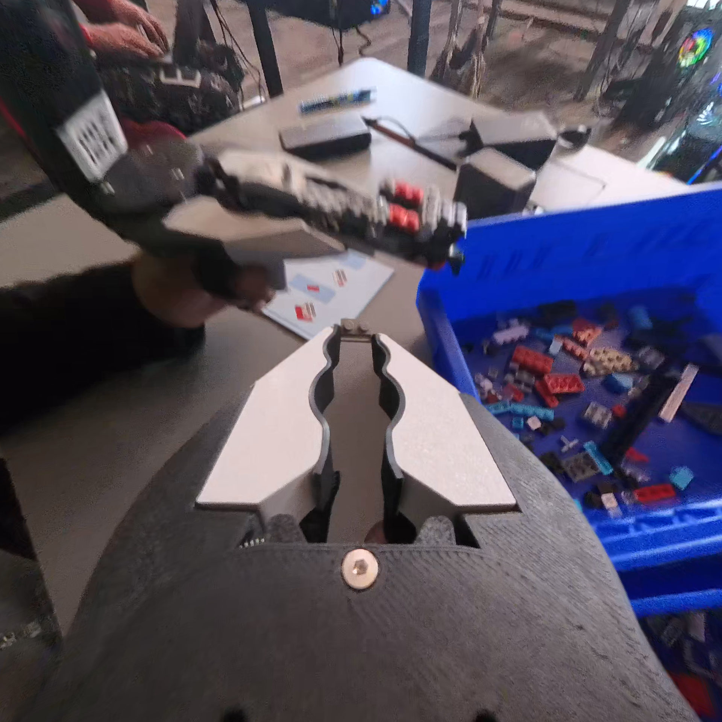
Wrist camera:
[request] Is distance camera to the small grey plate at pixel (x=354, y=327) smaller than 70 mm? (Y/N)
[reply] N.
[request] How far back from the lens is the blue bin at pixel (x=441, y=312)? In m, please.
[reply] 0.251 m.
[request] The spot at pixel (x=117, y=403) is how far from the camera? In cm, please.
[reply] 28.1 cm.
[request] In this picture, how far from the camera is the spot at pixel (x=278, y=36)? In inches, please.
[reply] 114.9 in.
